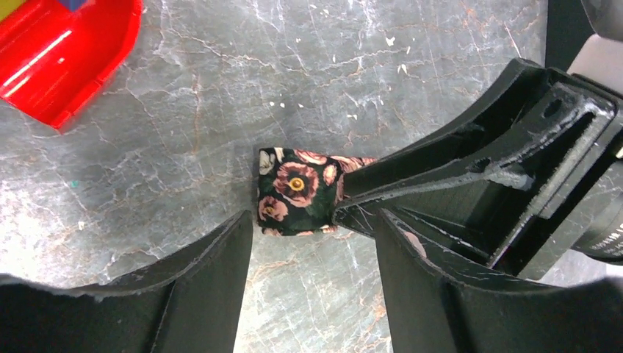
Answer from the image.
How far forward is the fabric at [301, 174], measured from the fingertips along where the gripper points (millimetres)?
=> 21 millimetres
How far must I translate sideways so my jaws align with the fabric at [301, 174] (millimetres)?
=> left by 5 millimetres
